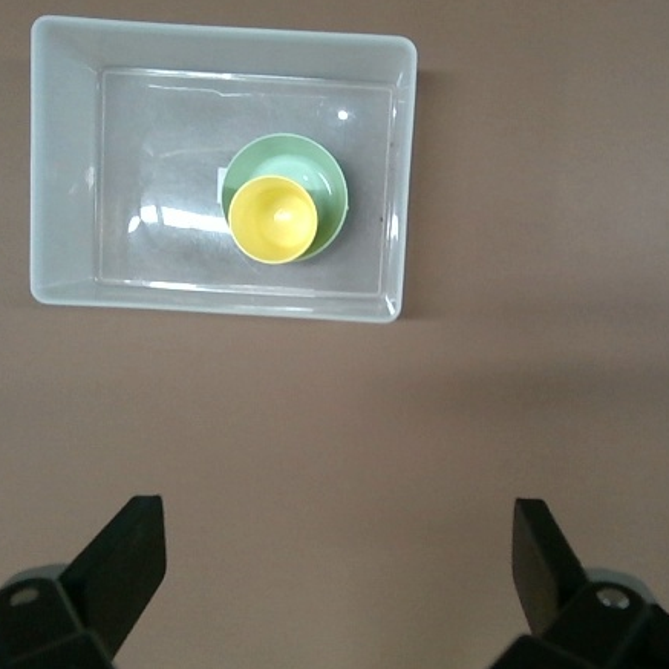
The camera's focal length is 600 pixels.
- fingertips to the yellow cup: left 8.0cm, up 11.7cm and forward 35.6cm
